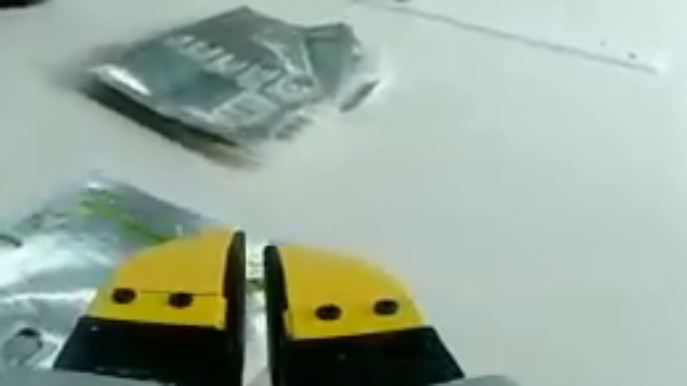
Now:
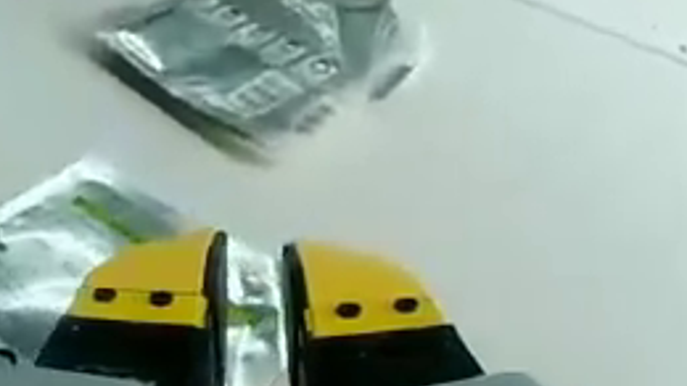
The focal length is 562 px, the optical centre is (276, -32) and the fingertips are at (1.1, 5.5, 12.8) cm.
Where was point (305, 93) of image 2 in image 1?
[281, 109]
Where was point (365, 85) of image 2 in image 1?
[337, 100]
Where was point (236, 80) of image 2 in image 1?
[218, 100]
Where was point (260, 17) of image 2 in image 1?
[234, 49]
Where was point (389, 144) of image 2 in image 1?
[363, 146]
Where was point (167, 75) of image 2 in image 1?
[154, 98]
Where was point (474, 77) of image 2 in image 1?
[436, 92]
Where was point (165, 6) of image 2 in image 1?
[145, 43]
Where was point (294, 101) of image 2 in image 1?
[272, 115]
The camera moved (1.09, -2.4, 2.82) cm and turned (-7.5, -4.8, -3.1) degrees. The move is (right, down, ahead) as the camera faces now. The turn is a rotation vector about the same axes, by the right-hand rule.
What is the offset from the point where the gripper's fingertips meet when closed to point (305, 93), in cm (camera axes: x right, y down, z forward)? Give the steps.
In image 1: (281, 109)
Lens distortion: small
Without the rotation = (281, 109) rotated by (7.5, 4.8, 3.1) degrees = (322, 35)
Parallax in y = 35 − 93 = -58 px
Pixels from centre = 35 − (-32) = 67 px
Depth = (focal length × move down − pixels from centre × move ahead) / parallax = (562 × (-2.4) − 67 × 2.82) / (-58) = (-1348.8 − 188.94) / (-58) = -1537.74 / (-58) = 26.5 cm
Right of the camera ≈ 1.4 cm
Down from the camera ≈ 6.1 cm
From the fingertips = (right, down, depth) − fingertips = (1.4, 6.1, 26.5) − (1.1, 5.5, 12.8) = (0.3, 0.6, 13.7) cm
Between the fingers? no
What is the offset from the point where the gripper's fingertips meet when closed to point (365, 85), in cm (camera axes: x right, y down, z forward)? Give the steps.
In image 1: (337, 100)
Lens distortion: small
Without the rotation = (337, 100) rotated by (7.5, 4.8, 3.1) degrees = (378, 30)
Parallax in y = 30 − 85 = -55 px
Pixels from centre = 30 − (-32) = 62 px
Depth = (focal length × move down − pixels from centre × move ahead) / parallax = (562 × (-2.4) − 62 × 2.82) / (-55) = (-1348.8 − 174.84) / (-55) = -1523.64 / (-55) = 27.7 cm
Right of the camera ≈ 4.5 cm
Down from the camera ≈ 5.9 cm
From the fingertips = (right, down, depth) − fingertips = (4.5, 5.9, 27.7) − (1.1, 5.5, 12.8) = (3.4, 0.4, 14.9) cm
Between the fingers? no
